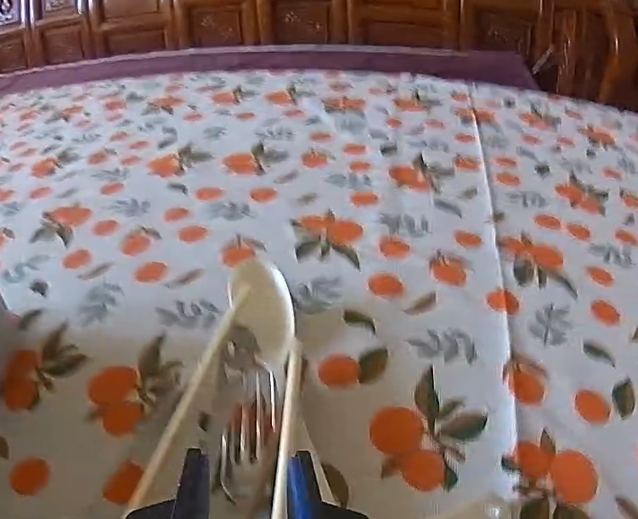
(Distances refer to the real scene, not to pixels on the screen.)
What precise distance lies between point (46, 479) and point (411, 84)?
564 millimetres

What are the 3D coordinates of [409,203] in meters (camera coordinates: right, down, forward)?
(0.066, -0.041, 0.378)

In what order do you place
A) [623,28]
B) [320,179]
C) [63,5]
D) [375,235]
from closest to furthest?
1. [375,235]
2. [320,179]
3. [623,28]
4. [63,5]

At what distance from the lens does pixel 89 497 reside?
192 millimetres

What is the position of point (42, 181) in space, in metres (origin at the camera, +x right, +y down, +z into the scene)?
(-0.255, -0.081, 0.439)

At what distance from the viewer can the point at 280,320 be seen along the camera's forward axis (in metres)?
0.262

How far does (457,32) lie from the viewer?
3.745 ft

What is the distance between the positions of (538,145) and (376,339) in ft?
1.038

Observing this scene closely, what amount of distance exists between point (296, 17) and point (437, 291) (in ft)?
3.612

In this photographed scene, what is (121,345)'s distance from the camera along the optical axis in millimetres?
267

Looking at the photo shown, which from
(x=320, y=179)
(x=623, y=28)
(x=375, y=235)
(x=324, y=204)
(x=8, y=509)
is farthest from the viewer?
(x=623, y=28)

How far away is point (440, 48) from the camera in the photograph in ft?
3.830

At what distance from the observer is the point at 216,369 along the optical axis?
0.775 feet

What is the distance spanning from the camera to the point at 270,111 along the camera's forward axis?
531 millimetres

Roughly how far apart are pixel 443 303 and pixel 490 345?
38 mm

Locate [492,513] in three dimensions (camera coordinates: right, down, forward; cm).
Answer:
(7.3, 9.8, 18.5)

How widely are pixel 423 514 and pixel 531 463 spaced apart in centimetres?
5.7

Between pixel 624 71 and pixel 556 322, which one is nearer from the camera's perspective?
pixel 556 322

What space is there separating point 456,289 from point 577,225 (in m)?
0.137

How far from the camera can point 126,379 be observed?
0.247 meters

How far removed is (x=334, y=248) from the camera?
13.13 inches

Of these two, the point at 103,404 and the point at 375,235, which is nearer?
the point at 103,404

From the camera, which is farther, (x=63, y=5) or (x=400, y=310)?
(x=63, y=5)
